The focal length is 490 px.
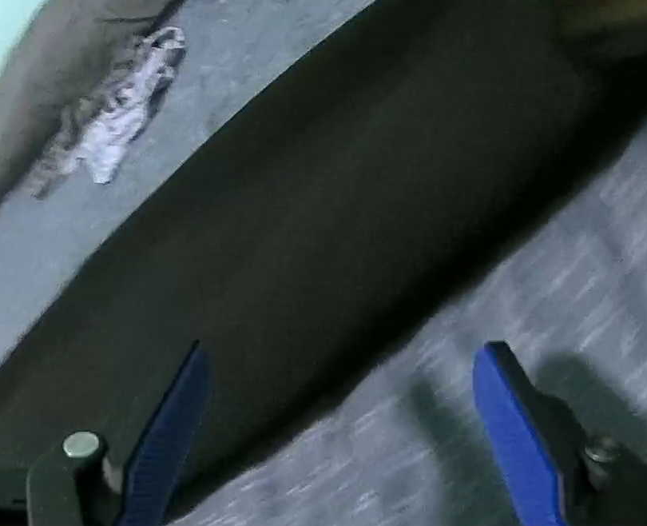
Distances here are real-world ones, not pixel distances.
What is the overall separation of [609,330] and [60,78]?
0.864 meters

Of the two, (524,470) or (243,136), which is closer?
(524,470)

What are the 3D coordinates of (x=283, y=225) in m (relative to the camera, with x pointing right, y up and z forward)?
(-0.018, 0.017, 0.221)

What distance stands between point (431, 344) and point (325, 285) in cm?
4.6

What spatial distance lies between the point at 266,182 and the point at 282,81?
53 millimetres

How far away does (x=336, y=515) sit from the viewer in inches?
6.37

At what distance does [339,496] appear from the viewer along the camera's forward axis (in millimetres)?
164

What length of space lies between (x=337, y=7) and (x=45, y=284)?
406mm

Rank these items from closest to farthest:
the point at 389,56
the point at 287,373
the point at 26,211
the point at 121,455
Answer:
the point at 121,455
the point at 287,373
the point at 389,56
the point at 26,211

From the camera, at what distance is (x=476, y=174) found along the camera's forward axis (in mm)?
162

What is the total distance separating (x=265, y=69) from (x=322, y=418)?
0.936 feet

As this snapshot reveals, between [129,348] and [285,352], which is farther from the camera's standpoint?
[129,348]

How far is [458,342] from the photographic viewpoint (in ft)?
0.535

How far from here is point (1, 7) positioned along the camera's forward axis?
83.0 cm

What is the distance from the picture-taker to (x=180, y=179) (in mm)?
272

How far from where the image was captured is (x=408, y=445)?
15.8 cm

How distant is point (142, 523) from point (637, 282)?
5.65 inches

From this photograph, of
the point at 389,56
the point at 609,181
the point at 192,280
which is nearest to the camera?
the point at 609,181

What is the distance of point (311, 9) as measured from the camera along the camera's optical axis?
0.377m

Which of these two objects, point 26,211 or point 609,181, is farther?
point 26,211

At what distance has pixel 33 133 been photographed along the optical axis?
0.758 metres

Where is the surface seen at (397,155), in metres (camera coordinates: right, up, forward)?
(0.029, 0.043, 0.192)

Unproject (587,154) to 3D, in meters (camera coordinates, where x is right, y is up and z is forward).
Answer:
(0.097, 0.038, 0.159)
